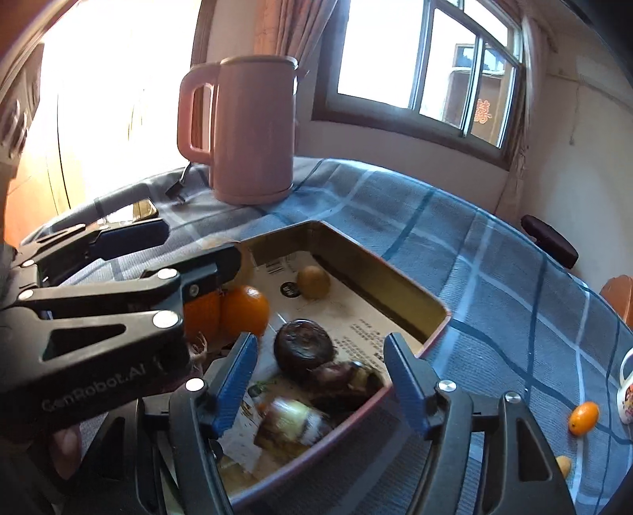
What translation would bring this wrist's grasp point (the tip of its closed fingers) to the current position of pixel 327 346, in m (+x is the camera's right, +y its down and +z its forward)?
(0.004, 0.008, 0.014)

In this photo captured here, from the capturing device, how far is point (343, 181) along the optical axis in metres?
0.37

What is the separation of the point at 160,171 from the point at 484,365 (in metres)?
0.57

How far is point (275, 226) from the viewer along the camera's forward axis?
0.29m

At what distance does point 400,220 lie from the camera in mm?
312

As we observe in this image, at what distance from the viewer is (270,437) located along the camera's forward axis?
0.296 feet

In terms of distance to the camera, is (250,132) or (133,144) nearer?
(250,132)

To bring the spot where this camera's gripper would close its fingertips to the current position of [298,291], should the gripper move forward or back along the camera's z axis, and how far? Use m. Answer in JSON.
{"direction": "forward", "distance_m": 0.081}

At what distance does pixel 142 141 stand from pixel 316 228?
3.555ft

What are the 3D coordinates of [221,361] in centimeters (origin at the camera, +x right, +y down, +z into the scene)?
(-4.0, 3.6, 8.8)

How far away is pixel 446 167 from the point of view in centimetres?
134.0

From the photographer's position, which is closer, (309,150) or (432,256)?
(432,256)

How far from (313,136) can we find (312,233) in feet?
3.16

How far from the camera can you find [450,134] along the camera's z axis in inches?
49.39

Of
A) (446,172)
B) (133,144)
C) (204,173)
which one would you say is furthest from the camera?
(446,172)

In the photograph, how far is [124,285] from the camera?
0.06m

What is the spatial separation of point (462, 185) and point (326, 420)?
1.87 meters

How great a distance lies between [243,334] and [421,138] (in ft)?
4.78

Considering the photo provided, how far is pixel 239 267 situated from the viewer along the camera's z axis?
0.12 metres

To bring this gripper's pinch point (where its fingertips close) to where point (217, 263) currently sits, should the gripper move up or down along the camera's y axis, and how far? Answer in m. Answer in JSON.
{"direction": "up", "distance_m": 0.041}

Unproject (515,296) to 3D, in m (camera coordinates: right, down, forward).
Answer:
(0.242, 0.029, 0.226)

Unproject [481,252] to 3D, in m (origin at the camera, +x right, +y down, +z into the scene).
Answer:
(0.213, -0.027, 0.267)

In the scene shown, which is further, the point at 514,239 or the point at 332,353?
the point at 514,239

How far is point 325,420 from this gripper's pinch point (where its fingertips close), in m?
0.04

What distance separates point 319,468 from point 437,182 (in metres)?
1.67

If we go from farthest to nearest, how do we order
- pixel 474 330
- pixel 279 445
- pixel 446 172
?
pixel 446 172, pixel 474 330, pixel 279 445

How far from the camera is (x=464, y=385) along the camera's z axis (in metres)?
0.15
